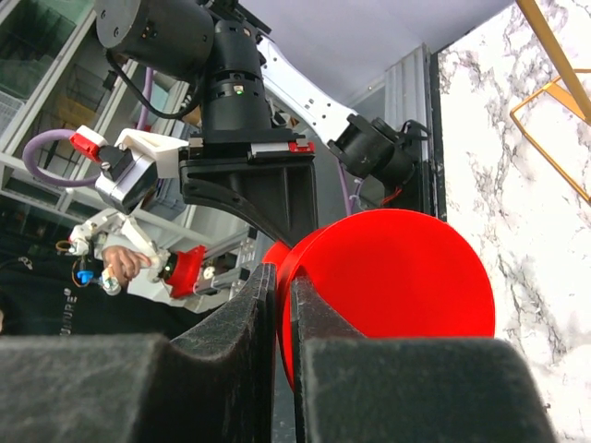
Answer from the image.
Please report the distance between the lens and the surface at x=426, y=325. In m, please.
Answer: 0.156 meters
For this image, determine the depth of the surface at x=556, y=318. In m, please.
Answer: 0.367 meters
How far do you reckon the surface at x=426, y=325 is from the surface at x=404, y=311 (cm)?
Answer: 1.1 centimeters
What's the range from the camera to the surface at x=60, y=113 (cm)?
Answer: 211.5 centimeters
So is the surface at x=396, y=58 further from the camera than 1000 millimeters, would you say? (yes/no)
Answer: no
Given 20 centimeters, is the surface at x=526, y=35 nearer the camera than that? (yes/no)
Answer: no
